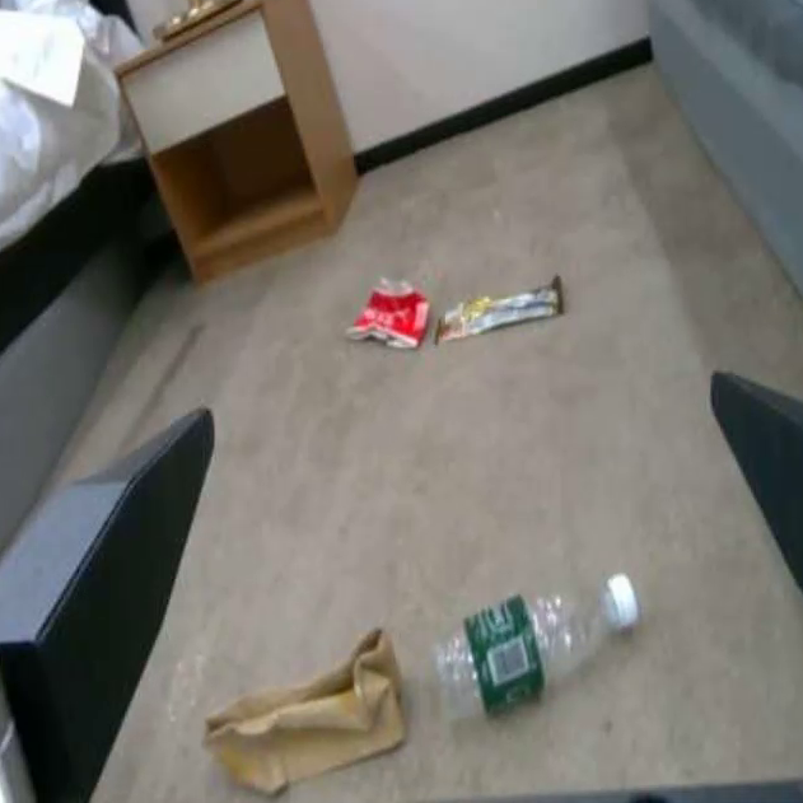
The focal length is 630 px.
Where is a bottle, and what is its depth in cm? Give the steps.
Position in the image: (518, 645)
Opposite edges: (440, 684), (636, 598)
Apparent span = √((636 - 440)² + (684 - 598)²) = 214 px
Physical span ≈ 17.5 cm
Depth = focal length × physical span / apparent span = 630 × 17.5 / 214 = 51.5 cm
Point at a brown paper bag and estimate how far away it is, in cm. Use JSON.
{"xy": [276, 737], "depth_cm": 55.7}
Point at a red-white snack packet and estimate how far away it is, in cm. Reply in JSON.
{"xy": [391, 317], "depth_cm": 110.3}
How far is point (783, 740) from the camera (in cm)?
45.1
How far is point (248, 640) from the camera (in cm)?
70.7
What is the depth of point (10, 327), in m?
1.168
